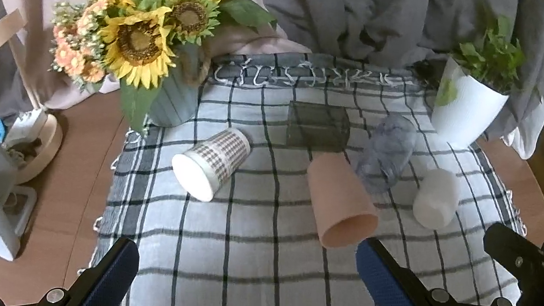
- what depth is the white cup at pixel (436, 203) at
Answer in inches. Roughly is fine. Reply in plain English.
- The white cup at pixel (436, 203) appears at a camera distance of 11 inches.
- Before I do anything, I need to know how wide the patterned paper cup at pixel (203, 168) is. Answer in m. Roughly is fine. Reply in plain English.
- The patterned paper cup at pixel (203, 168) measures 0.06 meters across.
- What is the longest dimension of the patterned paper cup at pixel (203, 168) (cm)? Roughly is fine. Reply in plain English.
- The longest measurement of the patterned paper cup at pixel (203, 168) is around 11 centimeters.
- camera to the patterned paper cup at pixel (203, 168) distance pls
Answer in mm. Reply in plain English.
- Seen from the camera, the patterned paper cup at pixel (203, 168) lies at a depth of 318 millimeters.
